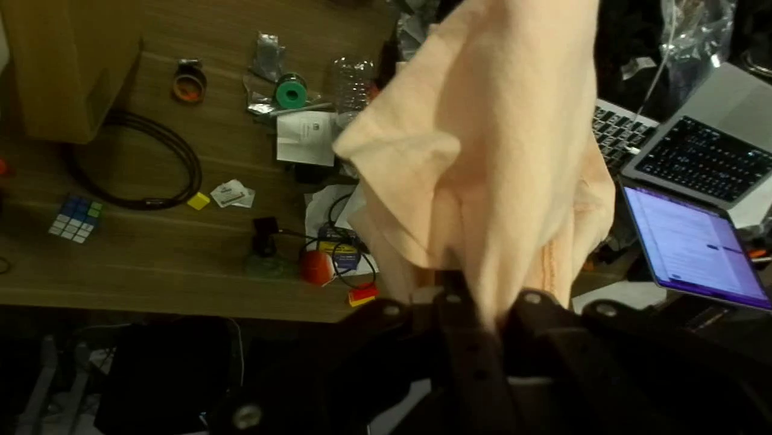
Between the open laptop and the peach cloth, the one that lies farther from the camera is the open laptop.
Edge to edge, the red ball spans 0.07 m.
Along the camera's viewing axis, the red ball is 0.98 m out.
